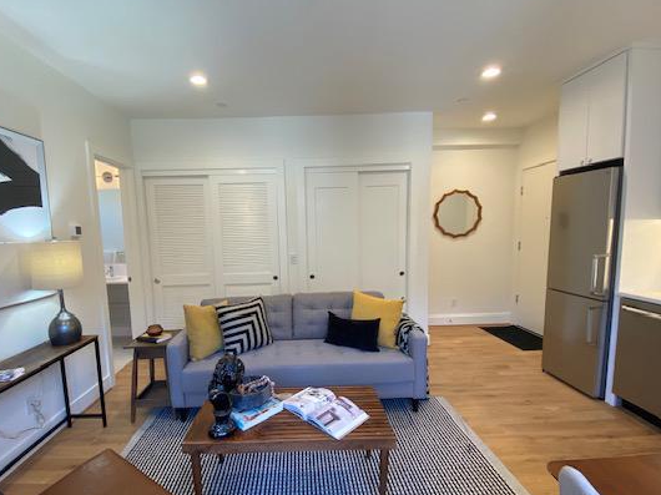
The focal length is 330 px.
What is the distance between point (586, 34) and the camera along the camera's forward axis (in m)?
2.36

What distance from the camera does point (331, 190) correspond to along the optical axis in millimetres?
3855

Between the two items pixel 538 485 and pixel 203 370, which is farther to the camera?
pixel 203 370

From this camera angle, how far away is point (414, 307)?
155 inches

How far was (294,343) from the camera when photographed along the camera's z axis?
2.72 metres

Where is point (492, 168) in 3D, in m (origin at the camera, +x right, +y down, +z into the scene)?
(2.13, -1.03, 4.69)

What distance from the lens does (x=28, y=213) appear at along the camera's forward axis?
2012 millimetres

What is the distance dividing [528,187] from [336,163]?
8.39 ft

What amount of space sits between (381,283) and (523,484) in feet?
7.73

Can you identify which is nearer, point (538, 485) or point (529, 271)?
point (538, 485)

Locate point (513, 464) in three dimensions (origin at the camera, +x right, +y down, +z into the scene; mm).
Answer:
(1068, 1290, 1978)

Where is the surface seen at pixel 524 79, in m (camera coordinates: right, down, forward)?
(1.61, -1.41, 3.03)

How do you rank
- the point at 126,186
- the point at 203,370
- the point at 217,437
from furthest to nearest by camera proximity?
the point at 126,186 > the point at 203,370 > the point at 217,437

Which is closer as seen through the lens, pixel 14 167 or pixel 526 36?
pixel 14 167

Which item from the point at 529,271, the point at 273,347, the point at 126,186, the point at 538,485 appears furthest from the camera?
the point at 529,271

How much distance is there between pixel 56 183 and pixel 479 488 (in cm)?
339

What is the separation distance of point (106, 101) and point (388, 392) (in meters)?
3.58

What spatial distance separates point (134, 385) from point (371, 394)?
170 centimetres

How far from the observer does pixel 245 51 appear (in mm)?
2303

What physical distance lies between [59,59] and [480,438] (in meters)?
3.89

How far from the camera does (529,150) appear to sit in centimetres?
445

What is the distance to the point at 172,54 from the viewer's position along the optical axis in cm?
227

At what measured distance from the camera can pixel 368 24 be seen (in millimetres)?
2090
